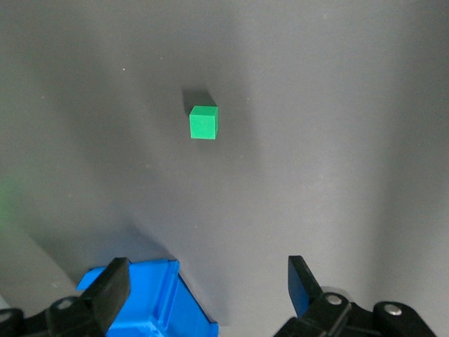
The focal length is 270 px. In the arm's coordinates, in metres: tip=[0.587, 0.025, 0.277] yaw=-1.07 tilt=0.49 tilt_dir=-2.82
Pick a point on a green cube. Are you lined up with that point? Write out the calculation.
Green cube: pixel (203, 117)
Where the gripper would land: (236, 110)
Error right in the image ≈ -0.043 m
Error up in the image ≈ 0.003 m
Image right, in the arm's axes = (cos(yaw), sin(yaw)) = (cos(-1.07), sin(-1.07)) = (0.480, -0.877)
Image up, in the arm's axes = (-sin(yaw), cos(yaw)) = (0.877, 0.480)
Move = error right · image right + error up · image up = -0.043 · (0.480, -0.877) + 0.003 · (0.877, 0.480) = (-0.018, 0.039) m
Target = tip + move = (0.587, 0.025) + (-0.018, 0.039) = (0.569, 0.064) m
Length of the move = √((-0.018)² + 0.039²) = 0.043 m
Lined up (within 0.02 m)? 0.043 ≥ 0.02, so no
